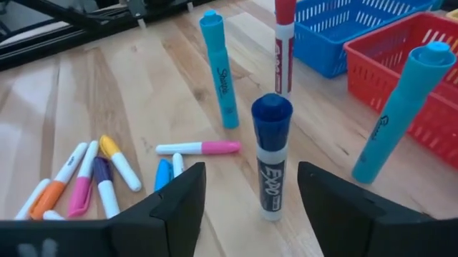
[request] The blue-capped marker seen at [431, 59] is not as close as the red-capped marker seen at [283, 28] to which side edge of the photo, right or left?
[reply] left
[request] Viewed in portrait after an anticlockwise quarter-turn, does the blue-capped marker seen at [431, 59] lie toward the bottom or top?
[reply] top
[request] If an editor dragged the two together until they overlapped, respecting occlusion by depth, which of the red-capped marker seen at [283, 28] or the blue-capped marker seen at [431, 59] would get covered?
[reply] the red-capped marker
